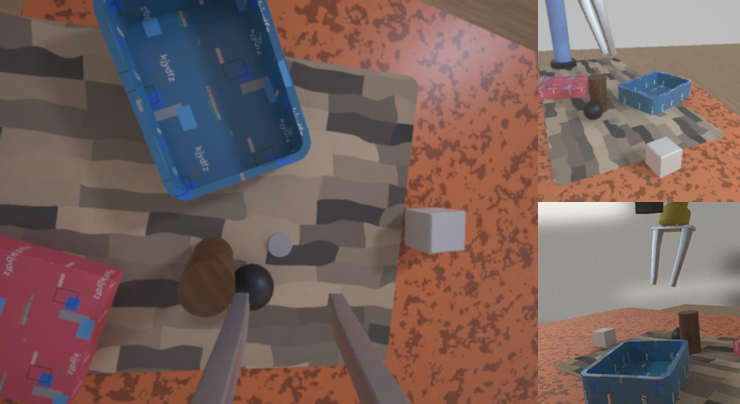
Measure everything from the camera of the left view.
Depth to the box at column 49, row 320, please. I need it in centimetres. A rough figure will do. Just the number.
Answer: 21
i need the depth for the tray at column 206, row 88
I need it in centimetres. A rough figure will do. Just the number.
Answer: 23
what depth is the surface at column 55, row 152 at
I need it in centimetres. A rough figure will do. Just the number.
Answer: 22
Compute the depth difference, the coin at column 280, row 244 minus the ball at column 255, row 284. I need it in centimetres. A rough figure will do. Just the number.
Answer: 4
The surface at column 176, row 280 vs the cylinder at column 208, row 279, which is nearer the lens?
Answer: cylinder at column 208, row 279
From where the camera is, is the surface at column 432, row 206 the more distant one compared to the block at column 435, row 230? Answer yes or no.
Answer: yes
hey which is further back, the surface at column 484, row 354 or the surface at column 261, row 1
Answer: surface at column 484, row 354
How much distance separates the camera from the surface at column 35, row 276? I need it in centimetres. A rough figure will do. Just the number.
Answer: 21
